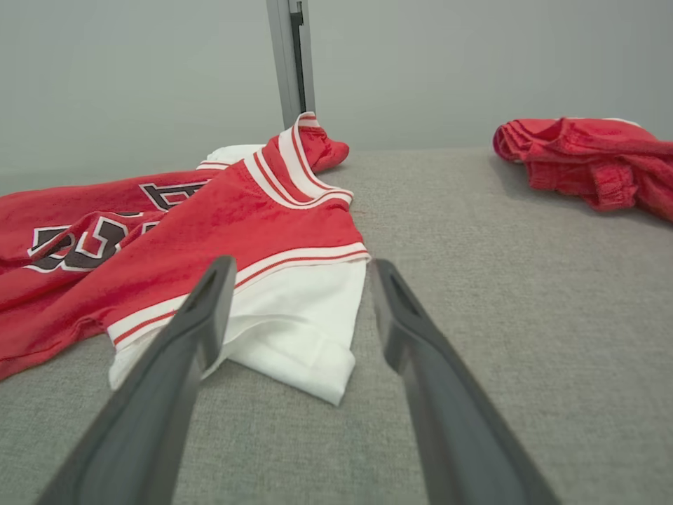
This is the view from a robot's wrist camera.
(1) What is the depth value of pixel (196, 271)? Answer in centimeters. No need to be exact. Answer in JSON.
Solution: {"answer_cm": 21}
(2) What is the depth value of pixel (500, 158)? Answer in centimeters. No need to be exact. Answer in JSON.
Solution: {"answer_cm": 35}
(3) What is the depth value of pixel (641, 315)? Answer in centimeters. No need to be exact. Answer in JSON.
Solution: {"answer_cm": 19}
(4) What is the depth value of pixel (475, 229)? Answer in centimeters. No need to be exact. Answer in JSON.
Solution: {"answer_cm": 25}
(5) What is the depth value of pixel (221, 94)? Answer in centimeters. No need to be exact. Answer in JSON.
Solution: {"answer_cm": 62}
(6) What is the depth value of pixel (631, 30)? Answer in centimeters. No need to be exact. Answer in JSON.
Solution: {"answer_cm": 52}
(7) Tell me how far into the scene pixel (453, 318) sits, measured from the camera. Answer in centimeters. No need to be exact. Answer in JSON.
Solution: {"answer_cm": 19}
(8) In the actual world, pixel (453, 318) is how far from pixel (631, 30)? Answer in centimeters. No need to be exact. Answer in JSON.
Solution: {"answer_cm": 62}
